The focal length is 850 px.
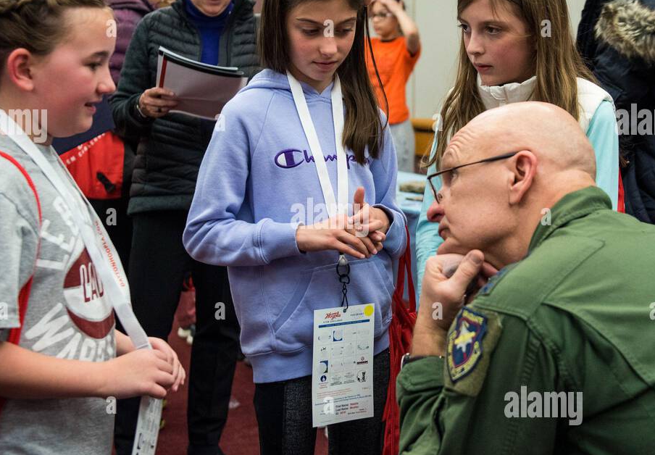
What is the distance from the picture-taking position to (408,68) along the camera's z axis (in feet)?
19.3

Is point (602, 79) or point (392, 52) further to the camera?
point (392, 52)

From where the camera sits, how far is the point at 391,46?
5864 millimetres

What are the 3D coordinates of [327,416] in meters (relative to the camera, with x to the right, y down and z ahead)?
(0.00, 0.45, 2.00)

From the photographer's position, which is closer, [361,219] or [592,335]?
[592,335]

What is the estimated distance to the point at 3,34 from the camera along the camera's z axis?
56.8 inches

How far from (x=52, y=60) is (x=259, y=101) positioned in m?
0.70

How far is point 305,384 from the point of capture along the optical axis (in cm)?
204

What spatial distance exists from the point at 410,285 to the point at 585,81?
658 millimetres

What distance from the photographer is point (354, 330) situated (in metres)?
2.07

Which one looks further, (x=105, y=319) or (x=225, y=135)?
(x=225, y=135)

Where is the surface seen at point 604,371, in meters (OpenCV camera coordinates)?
(0.39, 0.20, 1.20)

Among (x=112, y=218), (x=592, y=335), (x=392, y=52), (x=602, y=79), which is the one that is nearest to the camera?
(x=592, y=335)

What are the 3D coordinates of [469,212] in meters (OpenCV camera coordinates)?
(0.25, -0.03, 1.50)

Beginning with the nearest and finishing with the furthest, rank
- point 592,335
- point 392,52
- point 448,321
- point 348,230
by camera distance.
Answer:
point 592,335
point 448,321
point 348,230
point 392,52

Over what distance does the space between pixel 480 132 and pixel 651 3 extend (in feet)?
4.78

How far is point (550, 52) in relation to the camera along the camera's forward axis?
1977mm

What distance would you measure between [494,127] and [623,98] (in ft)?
4.24

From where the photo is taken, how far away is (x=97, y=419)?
150 cm

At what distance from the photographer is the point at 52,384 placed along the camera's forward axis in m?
1.35

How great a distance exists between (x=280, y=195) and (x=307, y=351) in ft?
1.24

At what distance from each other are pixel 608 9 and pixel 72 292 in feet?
6.47

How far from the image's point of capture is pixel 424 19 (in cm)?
722
